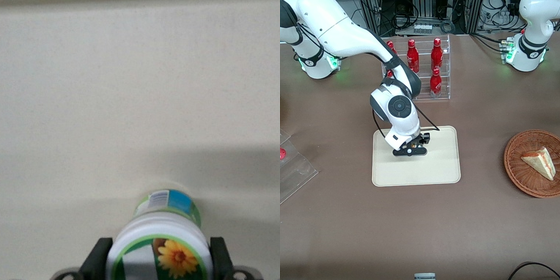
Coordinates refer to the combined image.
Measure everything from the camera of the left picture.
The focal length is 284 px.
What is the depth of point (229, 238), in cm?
22.0
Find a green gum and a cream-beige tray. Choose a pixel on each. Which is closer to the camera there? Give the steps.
Green gum: at (158, 271), depth ≈ 13.0 cm
Cream-beige tray: at (163, 84), depth ≈ 20.4 cm
Compare the depths: 13.0 < 20.4
Answer: green gum
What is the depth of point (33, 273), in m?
0.236
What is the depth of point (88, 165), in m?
0.218
